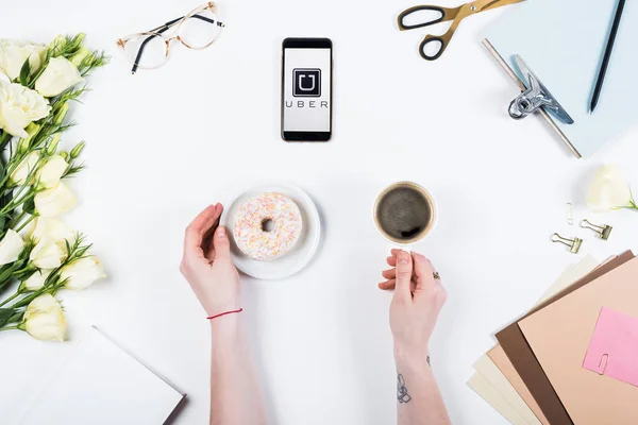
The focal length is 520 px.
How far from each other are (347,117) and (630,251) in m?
0.55

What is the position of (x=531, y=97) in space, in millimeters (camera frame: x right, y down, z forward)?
(363, -198, 886)

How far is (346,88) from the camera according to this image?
94 cm

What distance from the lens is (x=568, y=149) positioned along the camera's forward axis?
36.3 inches

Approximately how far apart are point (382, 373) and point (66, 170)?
68 centimetres

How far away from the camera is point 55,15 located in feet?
3.18

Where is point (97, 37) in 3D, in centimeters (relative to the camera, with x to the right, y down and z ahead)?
(-41, -33, 97)

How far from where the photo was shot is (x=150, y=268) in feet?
3.12

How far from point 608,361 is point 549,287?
0.15 metres

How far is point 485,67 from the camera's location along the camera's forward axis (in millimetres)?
931

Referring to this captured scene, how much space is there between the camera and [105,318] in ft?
3.11

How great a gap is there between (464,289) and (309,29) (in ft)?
1.79

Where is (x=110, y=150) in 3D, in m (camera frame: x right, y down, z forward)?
(-0.39, -0.12, 0.96)

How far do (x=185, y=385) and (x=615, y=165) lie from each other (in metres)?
0.86

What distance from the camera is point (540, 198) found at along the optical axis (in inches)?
36.3

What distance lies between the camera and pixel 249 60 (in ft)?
3.13

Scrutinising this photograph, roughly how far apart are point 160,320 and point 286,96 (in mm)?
469

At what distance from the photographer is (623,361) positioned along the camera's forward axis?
2.87 feet
